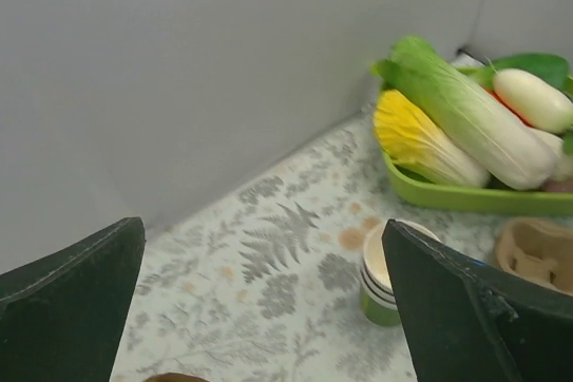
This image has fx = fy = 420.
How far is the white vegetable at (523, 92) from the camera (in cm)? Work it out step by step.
Real size ≈ 12.6 cm
Edges: (495, 74), (570, 124)
Size in the image = √((570 - 495)² + (124 - 74)²) = 90 px
Distance from the camera = focal length × real size / size in the image = 420 × 12.6 / 90 = 58.8 cm
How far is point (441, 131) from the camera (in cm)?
61.3
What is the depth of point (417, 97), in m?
0.63
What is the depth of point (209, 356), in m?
0.53
